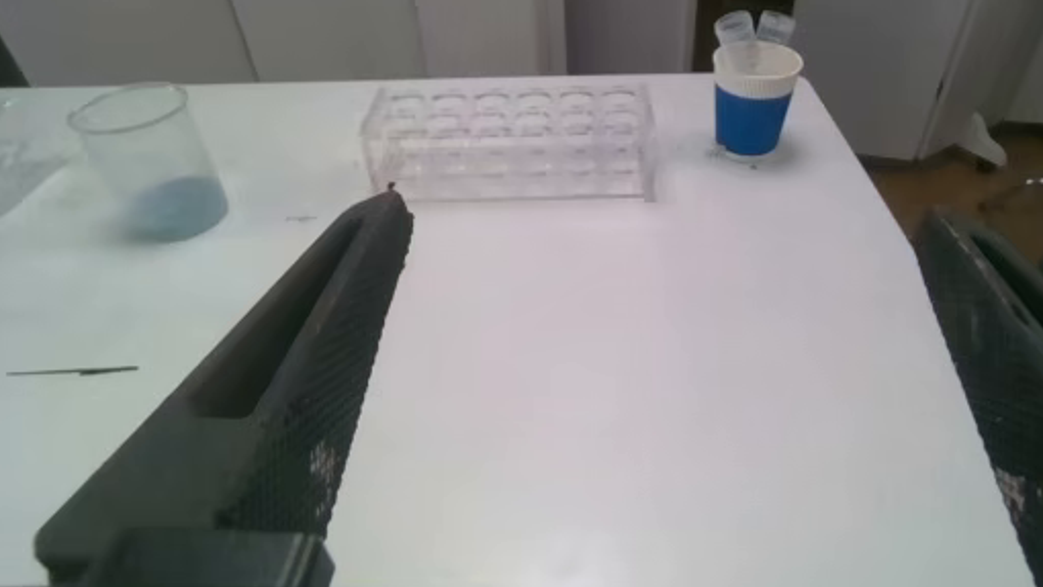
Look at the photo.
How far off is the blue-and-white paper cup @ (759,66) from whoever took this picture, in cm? Approximately 58.4cm.
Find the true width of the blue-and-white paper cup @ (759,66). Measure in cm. Approximately 6.3cm.
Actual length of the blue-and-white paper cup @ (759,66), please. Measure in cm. Approximately 9.9cm.
